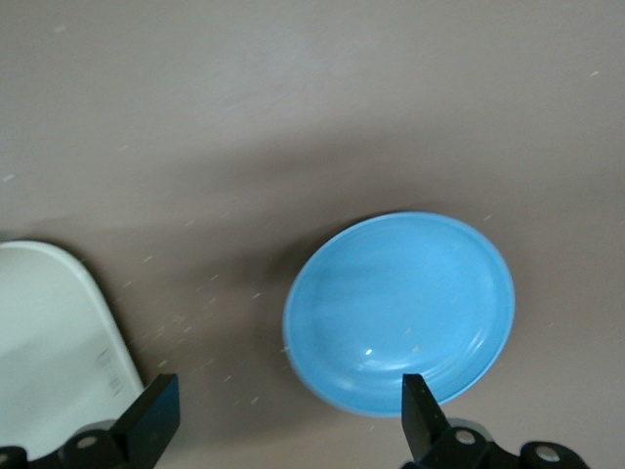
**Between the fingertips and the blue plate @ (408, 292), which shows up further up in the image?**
the blue plate @ (408, 292)

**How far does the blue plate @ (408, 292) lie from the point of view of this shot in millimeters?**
~340 mm

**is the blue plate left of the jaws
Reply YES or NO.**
NO

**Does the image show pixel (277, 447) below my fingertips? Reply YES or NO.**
YES

